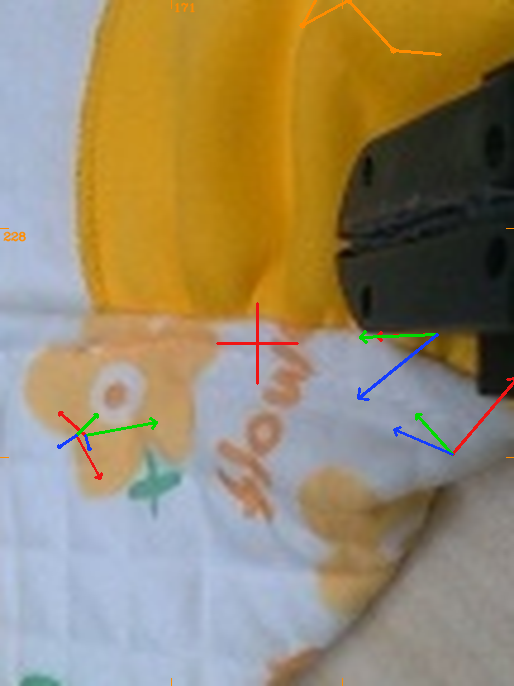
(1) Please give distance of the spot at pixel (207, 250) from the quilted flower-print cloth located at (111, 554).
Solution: 1.8 in
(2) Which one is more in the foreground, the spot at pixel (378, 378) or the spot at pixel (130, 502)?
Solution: the spot at pixel (378, 378)
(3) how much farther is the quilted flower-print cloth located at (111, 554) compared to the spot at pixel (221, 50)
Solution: 1.0 in
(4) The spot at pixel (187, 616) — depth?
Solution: 5.3 in
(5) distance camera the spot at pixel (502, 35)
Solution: 3.6 in
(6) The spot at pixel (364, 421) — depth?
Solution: 4.2 in
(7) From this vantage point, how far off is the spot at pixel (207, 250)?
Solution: 4.9 in
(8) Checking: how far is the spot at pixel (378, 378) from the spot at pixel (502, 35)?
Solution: 1.4 in
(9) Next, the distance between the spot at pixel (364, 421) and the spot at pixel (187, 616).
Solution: 1.7 in
